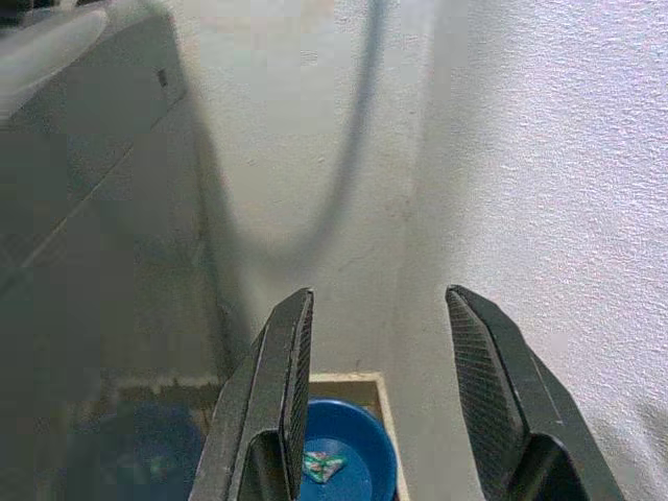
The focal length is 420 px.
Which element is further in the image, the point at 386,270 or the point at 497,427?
the point at 386,270

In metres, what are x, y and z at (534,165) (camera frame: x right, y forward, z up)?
(0.151, 0.325, 0.060)

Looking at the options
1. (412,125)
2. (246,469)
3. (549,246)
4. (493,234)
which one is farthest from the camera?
(412,125)

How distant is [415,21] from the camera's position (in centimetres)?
56.9

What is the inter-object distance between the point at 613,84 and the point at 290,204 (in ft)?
1.674

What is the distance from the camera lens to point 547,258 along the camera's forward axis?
0.311 metres

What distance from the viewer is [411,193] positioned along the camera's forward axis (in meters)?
0.675

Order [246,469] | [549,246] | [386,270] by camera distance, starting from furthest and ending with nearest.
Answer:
1. [386,270]
2. [549,246]
3. [246,469]

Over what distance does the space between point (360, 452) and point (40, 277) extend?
2.578ft

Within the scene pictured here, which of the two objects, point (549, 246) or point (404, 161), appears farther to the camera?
point (404, 161)

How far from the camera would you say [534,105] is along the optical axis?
0.323 m

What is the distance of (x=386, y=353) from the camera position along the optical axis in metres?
0.876

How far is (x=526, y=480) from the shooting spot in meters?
0.073

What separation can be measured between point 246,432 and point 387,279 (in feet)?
2.380

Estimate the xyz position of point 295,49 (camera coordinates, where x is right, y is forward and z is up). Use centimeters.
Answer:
(-5.6, 57.8, 26.4)

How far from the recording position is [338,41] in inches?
22.71

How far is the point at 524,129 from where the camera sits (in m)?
0.339

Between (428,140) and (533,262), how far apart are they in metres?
0.307

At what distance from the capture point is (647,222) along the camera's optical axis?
0.223 metres

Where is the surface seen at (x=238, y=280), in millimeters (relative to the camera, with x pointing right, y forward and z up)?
(-180, 775, -66)

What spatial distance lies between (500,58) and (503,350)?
0.362m

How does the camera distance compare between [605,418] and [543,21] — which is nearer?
[605,418]

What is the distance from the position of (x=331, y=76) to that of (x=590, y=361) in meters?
0.484
